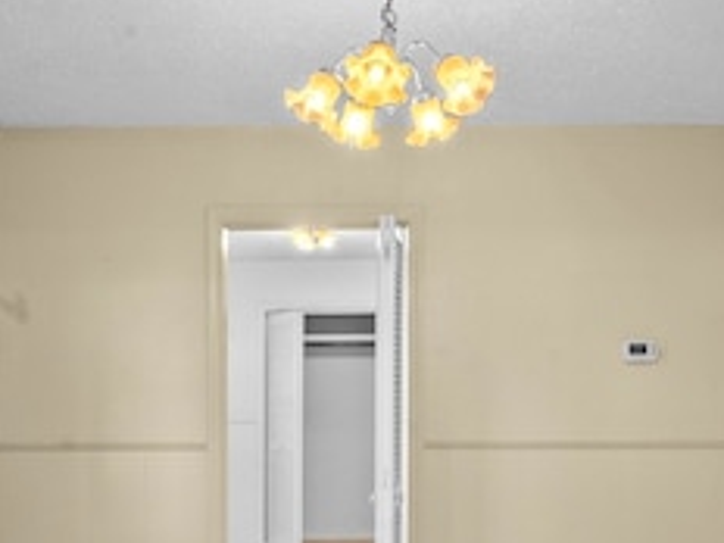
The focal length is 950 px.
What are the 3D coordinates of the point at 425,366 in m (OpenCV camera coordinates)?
(0.28, 0.42, 4.09)

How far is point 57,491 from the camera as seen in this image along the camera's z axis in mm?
4062

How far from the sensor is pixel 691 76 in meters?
3.54

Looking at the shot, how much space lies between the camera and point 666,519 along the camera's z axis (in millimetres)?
3951

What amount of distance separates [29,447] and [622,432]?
256cm

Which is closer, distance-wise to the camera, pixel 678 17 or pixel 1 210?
pixel 678 17

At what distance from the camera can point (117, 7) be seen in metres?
3.00

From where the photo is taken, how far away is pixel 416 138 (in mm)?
2385

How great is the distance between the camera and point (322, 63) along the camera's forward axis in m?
3.44

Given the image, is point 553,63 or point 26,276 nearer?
point 553,63

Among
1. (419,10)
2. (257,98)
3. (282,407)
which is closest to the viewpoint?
(419,10)

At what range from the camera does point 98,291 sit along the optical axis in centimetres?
417

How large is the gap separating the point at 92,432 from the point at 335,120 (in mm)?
2360

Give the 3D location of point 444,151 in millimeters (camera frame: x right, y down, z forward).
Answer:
(363, -509, 4199)

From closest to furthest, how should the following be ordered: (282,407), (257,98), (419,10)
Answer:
(419,10) < (257,98) < (282,407)

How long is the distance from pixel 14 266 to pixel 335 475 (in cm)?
483

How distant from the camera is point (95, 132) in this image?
4250 mm

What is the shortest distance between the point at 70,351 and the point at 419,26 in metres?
2.11

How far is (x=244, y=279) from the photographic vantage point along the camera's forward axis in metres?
7.91

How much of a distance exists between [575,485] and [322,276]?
4184mm

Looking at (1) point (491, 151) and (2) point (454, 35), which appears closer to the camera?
(2) point (454, 35)

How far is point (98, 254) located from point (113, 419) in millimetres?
721

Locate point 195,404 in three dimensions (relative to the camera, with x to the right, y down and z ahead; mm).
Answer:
(-723, 586, 4105)
